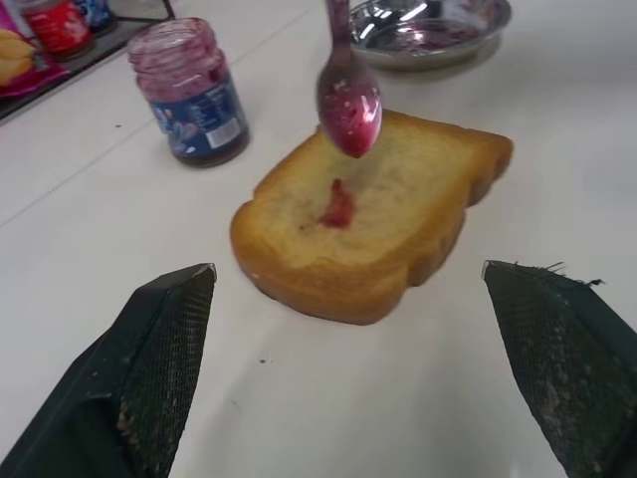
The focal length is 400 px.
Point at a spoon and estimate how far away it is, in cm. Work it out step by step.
Location: (348, 95)
Endpoints: (318, 79), (373, 79)
Size in the image = 373 - 318 = 55 px
Physical size ≈ 2.3 cm
Distance from the camera = focal length × physical size / size in the image = 400 × 2.3 / 55 = 16.7 cm
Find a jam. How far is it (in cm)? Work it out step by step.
Location: (180, 65)
Endpoints: (165, 22), (212, 164)
Size in the image = √((212 - 165)² + (164 - 22)²) = 150 px
Physical size ≈ 9.2 cm
Distance from the camera = focal length × physical size / size in the image = 400 × 9.2 / 150 = 24.5 cm
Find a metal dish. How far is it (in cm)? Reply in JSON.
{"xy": [414, 35], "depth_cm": 35.5}
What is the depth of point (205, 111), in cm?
24.9
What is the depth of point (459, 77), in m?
0.30
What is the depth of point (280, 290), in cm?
18.0
